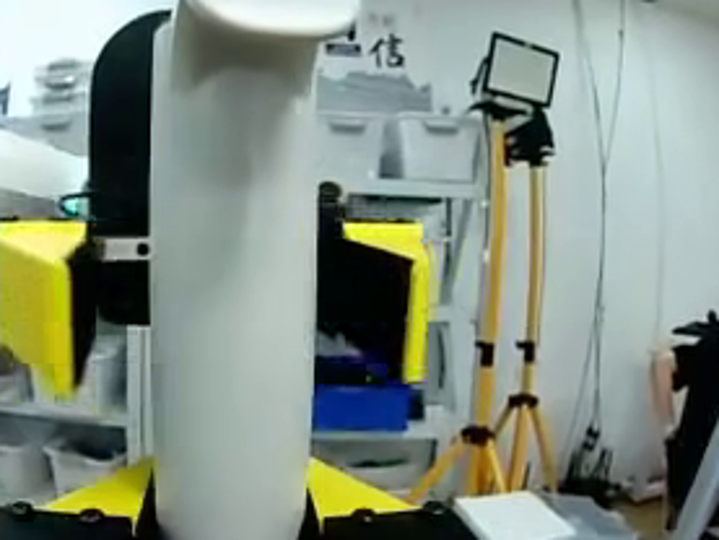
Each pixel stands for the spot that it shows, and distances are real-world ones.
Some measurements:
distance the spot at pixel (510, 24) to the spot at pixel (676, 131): 1.12 m
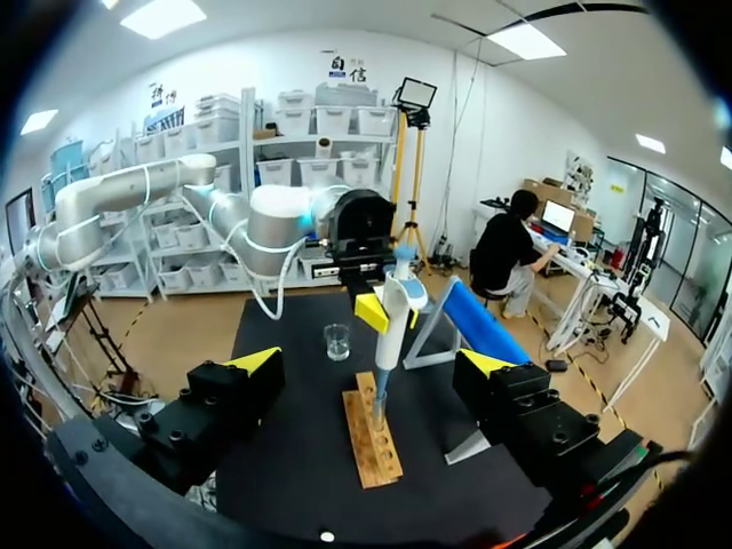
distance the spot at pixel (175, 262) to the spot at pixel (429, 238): 2.90 m
